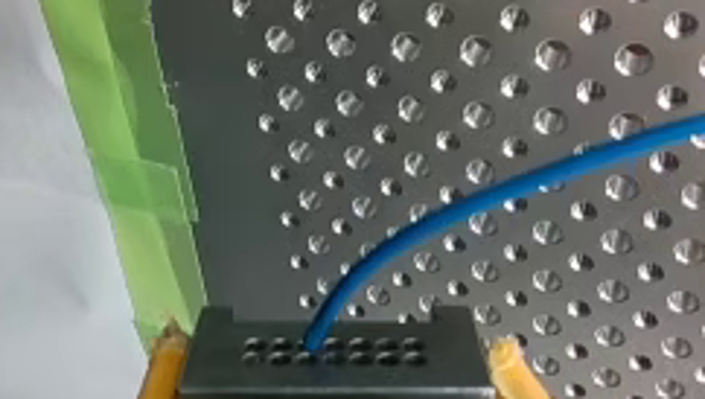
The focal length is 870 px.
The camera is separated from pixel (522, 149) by 0.260 m.
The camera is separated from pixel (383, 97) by 0.263 m.
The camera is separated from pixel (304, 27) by 0.259 m.
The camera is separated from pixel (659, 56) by 0.226 m.
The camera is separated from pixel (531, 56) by 0.238 m.
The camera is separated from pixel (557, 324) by 0.296 m.
